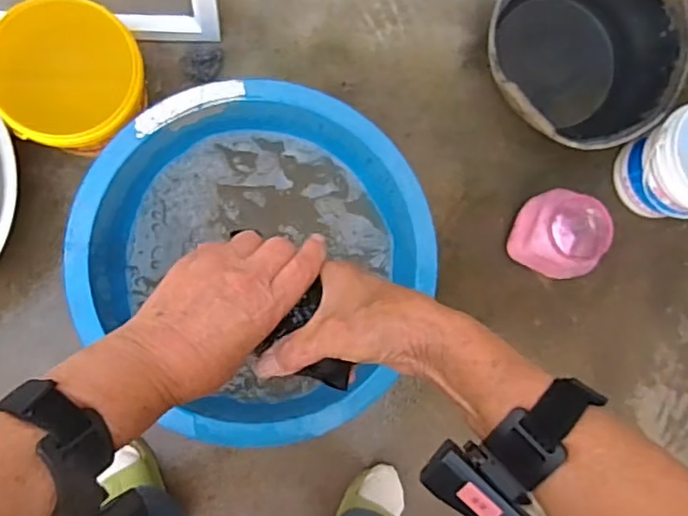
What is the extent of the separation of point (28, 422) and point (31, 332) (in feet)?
2.79

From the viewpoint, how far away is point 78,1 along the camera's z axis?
904 mm

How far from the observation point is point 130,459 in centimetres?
102.2

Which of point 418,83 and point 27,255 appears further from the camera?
point 418,83

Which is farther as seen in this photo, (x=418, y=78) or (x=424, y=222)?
(x=418, y=78)

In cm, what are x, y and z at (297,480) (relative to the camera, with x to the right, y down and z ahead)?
(-8.4, 40.0, 110.4)

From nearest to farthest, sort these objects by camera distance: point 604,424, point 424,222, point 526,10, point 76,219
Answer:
point 604,424 < point 76,219 < point 424,222 < point 526,10

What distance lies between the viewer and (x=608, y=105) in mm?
1255

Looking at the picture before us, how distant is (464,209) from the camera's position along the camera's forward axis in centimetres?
120.2

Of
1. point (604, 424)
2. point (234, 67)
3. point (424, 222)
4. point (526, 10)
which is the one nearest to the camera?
point (604, 424)

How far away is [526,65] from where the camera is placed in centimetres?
127.9

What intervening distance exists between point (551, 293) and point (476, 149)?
0.32 metres

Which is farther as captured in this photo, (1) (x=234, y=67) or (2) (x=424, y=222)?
(1) (x=234, y=67)

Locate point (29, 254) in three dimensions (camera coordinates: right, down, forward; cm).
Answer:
(-54.4, -0.7, 105.3)

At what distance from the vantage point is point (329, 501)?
110.1 centimetres

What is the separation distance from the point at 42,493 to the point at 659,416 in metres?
1.21

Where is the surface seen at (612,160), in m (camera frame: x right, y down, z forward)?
(0.545, -0.198, 1.259)

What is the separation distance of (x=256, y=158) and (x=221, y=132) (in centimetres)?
7.6

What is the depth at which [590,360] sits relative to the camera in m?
1.20

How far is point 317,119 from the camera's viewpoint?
3.451 ft

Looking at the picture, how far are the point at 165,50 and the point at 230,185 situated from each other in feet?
0.90

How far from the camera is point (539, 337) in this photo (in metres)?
1.20

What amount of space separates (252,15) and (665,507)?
3.504ft
